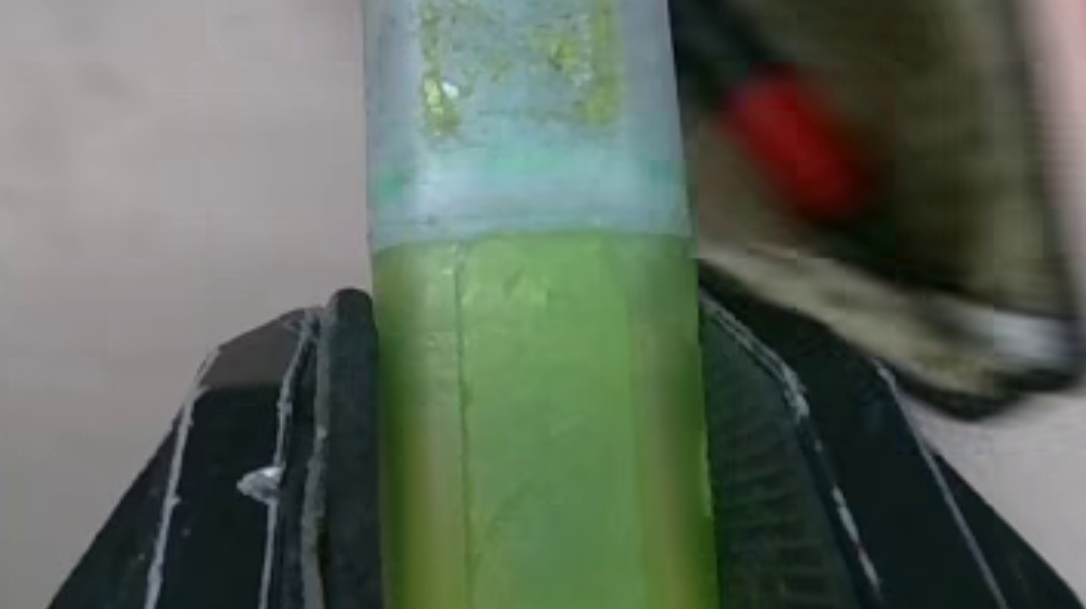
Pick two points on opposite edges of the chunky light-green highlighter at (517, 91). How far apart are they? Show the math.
Physical span ≈ 2.5 cm
Endpoints: (367, 101), (674, 82)
Span in pixels = √((674 - 367)² + (101 - 82)²) = 308 px
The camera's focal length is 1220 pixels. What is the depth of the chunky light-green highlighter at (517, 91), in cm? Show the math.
Depth = focal length × physical span / span in pixels = 1220 × 2.5 / 308 = 9.9 cm
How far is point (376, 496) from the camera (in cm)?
7.0
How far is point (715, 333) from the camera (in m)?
0.088
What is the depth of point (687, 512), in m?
0.085
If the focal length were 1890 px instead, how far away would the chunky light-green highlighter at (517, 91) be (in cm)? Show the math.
Depth = focal length × physical span / span in pixels = 1890 × 2.5 / 308 = 15.3 cm
